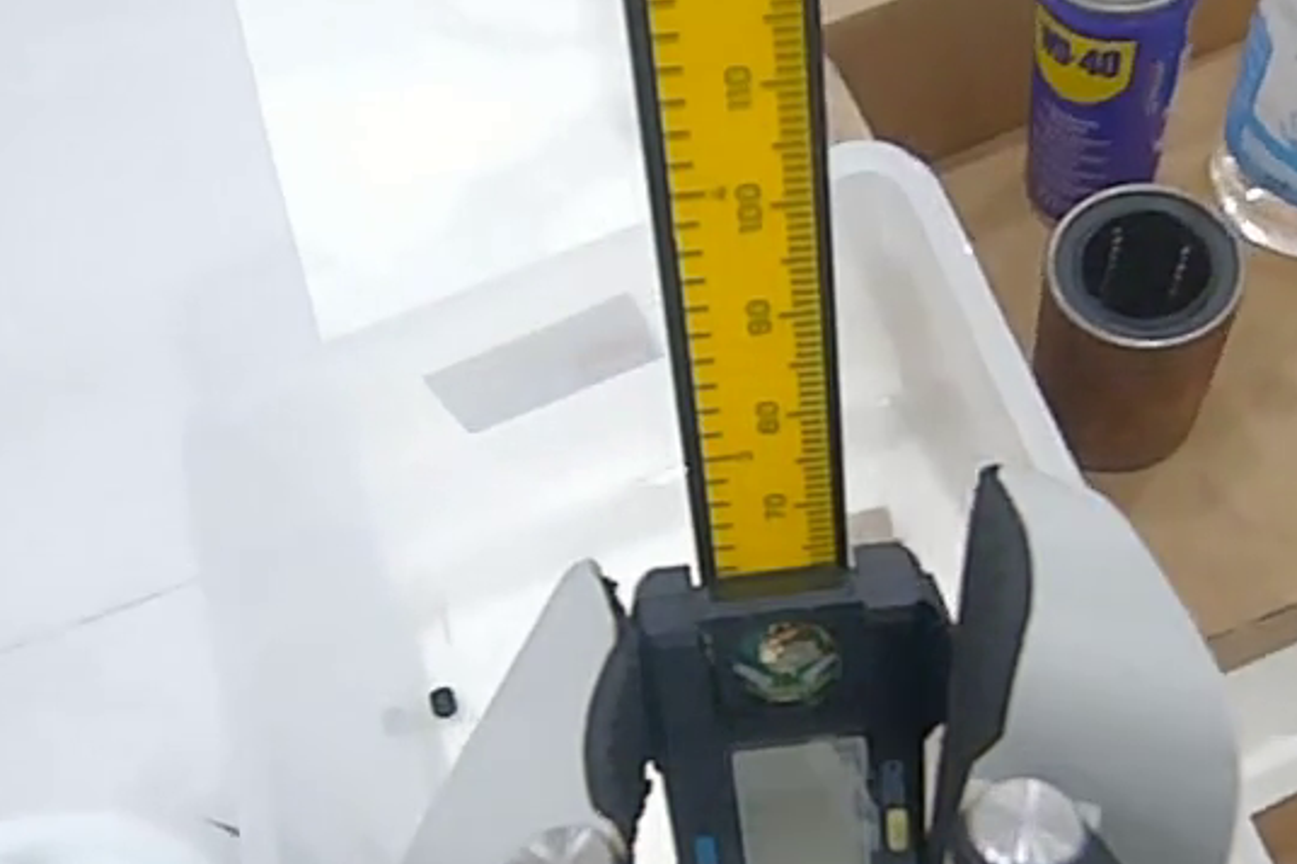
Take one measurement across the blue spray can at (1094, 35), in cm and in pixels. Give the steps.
True size ≈ 4.0 cm
Edge pixels: (1037, 29), (1186, 46)
Size in pixels = √((1186 − 1037)² + (46 − 29)²) = 150 px
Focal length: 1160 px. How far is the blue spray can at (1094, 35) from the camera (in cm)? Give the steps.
Depth = focal length × true size / size in pixels = 1160 × 4.0 / 150 = 30.9 cm
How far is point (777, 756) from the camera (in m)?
0.126
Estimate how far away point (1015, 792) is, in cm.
9.0
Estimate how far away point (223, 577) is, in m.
0.276
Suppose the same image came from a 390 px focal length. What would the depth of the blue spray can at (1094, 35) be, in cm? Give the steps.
Depth = focal length × true size / size in pixels = 390 × 4.0 / 150 = 10.4 cm
